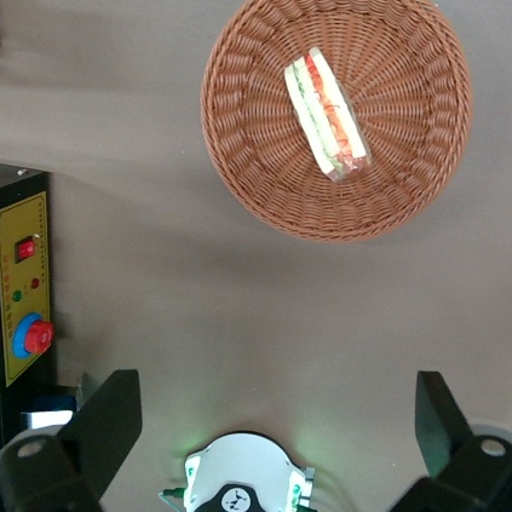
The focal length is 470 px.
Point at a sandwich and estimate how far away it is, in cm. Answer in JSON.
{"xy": [327, 114], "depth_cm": 47.0}
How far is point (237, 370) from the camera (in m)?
0.688
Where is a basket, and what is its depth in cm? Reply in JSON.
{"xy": [253, 161], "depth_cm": 56.9}
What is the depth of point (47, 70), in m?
0.566
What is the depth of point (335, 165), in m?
0.453
